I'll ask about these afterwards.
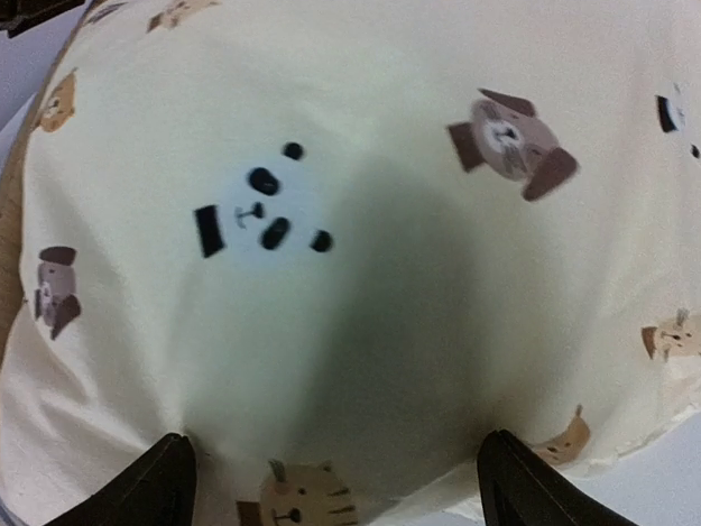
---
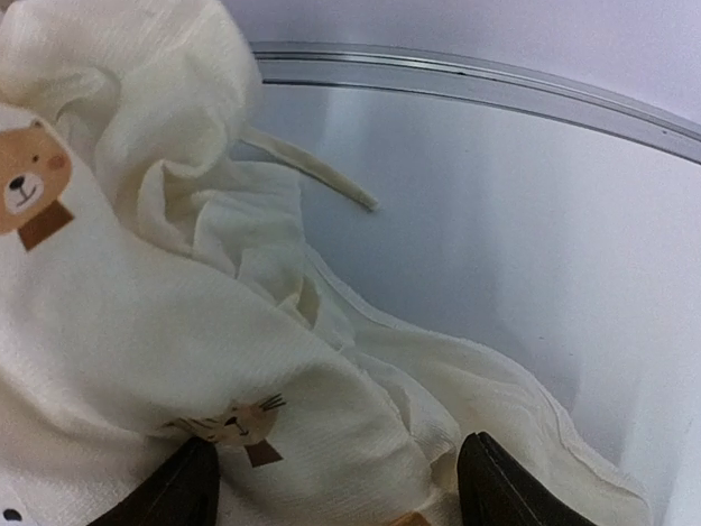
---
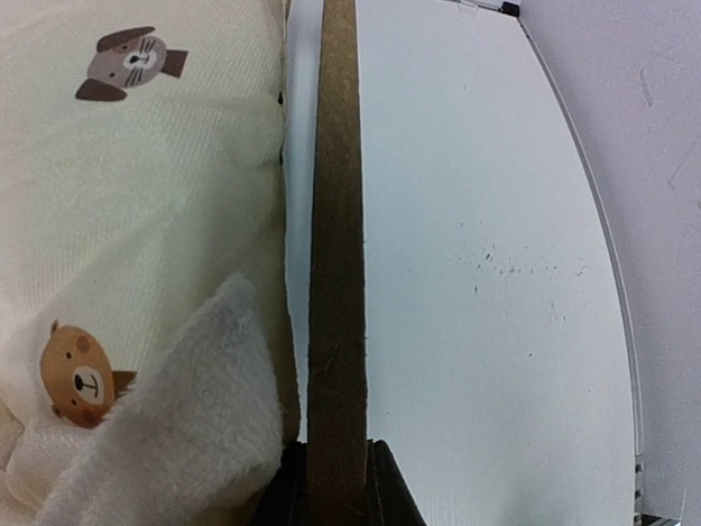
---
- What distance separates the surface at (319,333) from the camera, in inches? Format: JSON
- {"result_in": 3.0}
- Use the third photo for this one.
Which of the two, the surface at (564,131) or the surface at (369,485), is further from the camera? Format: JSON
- {"result": "surface at (564,131)"}
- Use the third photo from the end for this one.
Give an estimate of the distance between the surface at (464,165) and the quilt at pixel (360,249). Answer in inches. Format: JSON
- {"result_in": 1.6}
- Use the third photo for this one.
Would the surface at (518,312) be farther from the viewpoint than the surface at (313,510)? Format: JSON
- {"result": true}
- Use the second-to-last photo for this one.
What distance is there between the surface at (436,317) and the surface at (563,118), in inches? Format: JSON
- {"result_in": 6.5}
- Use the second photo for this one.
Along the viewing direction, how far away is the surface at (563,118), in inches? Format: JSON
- {"result_in": 8.9}
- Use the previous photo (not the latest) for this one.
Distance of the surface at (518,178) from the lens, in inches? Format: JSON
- {"result_in": 8.5}
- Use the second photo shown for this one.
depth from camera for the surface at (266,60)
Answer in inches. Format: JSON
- {"result_in": 9.8}
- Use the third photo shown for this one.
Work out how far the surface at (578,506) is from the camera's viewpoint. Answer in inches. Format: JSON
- {"result_in": 10.0}
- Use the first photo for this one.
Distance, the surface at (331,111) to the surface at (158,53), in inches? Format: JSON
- {"result_in": 2.8}
